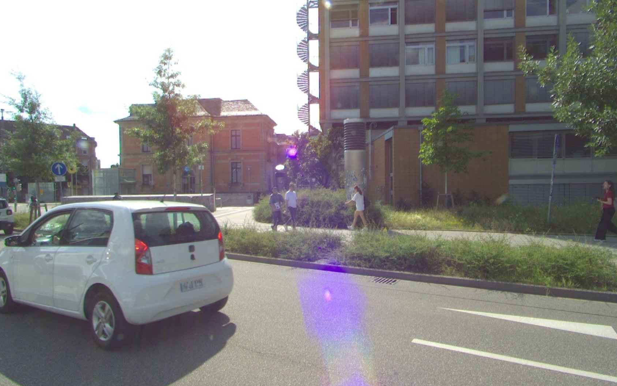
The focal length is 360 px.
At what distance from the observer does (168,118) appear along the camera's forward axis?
11.4 meters

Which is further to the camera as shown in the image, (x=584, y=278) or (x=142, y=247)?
(x=584, y=278)

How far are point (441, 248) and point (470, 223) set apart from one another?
646 cm

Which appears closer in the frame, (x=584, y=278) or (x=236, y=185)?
(x=584, y=278)

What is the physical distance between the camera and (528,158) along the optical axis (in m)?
20.5

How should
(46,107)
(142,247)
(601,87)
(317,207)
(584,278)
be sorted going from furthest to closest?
(46,107), (317,207), (584,278), (601,87), (142,247)

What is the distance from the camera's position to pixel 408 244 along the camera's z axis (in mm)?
7422

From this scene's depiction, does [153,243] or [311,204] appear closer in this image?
[153,243]

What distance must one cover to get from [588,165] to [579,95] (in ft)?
59.4

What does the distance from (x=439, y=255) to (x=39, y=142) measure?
65.6ft

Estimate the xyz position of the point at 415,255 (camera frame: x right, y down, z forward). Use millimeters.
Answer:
(2128, 1196, 7210)

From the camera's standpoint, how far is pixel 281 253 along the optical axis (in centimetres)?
922

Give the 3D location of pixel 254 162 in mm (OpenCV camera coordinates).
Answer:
(-6971, -3798, 46577)

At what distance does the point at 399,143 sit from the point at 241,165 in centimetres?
2968

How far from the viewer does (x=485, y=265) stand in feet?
21.3

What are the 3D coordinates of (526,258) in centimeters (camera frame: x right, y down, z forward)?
(378, 109, 625)

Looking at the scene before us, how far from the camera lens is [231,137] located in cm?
4701

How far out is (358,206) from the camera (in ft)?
43.7

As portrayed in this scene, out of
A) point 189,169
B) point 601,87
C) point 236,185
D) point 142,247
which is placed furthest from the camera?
point 236,185

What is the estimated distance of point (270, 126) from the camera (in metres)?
50.0

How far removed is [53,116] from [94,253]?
1835 cm

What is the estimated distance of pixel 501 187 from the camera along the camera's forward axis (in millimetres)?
20504

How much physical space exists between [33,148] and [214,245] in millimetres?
18417
